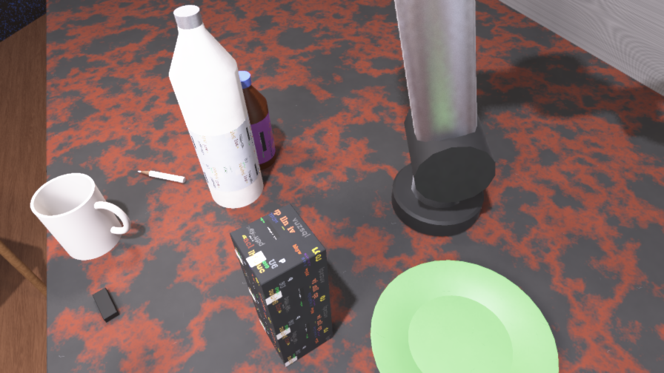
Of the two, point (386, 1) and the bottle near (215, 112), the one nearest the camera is the bottle near (215, 112).
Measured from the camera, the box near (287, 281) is 40.8 cm away.
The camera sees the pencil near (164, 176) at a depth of 75.3 cm.
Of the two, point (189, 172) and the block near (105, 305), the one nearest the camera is the block near (105, 305).
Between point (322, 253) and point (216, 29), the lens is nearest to point (322, 253).
